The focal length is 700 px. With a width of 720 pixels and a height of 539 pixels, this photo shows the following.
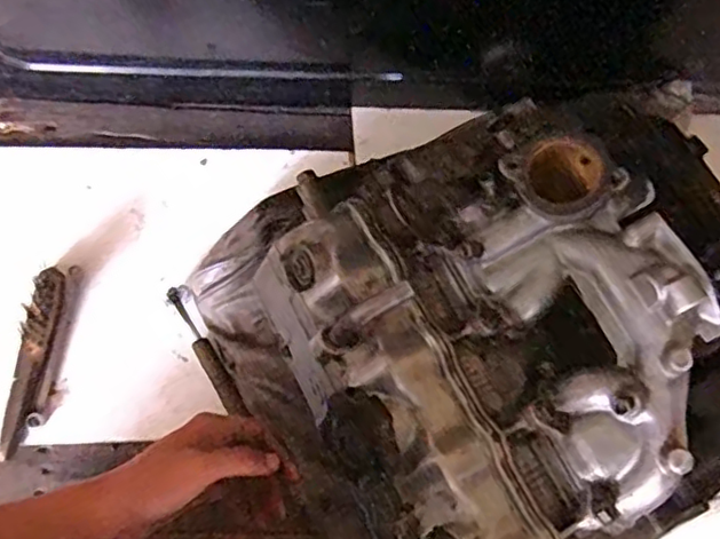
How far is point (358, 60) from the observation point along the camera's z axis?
0.836 meters

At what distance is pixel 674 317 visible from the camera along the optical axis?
451 millimetres

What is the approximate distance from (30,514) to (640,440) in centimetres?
38.5

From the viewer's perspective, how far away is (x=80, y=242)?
79.7 cm

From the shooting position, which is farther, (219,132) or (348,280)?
(219,132)

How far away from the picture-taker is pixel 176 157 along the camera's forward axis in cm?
85.2

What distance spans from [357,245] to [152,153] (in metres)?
0.442

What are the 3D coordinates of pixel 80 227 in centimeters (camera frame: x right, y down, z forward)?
(-32.6, -4.9, 80.4)

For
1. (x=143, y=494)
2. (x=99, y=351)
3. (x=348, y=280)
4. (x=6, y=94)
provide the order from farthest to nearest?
(x=6, y=94)
(x=99, y=351)
(x=348, y=280)
(x=143, y=494)

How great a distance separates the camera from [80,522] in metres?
0.430

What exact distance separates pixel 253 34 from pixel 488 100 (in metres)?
0.299

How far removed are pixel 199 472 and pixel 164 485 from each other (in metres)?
0.024

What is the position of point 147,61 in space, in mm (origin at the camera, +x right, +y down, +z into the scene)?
(-256, -250, 828)

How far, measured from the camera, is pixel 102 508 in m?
0.435

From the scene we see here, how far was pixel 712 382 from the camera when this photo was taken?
0.598 m

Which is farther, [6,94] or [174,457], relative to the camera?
[6,94]

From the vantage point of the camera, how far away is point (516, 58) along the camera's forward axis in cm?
81.7

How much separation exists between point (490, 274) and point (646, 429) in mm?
142

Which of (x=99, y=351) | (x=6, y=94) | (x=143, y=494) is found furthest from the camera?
(x=6, y=94)

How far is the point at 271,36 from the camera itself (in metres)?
0.806

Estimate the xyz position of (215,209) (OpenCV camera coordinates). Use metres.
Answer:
(-0.174, -0.072, 0.832)

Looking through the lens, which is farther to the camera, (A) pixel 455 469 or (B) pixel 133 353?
(B) pixel 133 353

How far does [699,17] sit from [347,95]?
413 millimetres
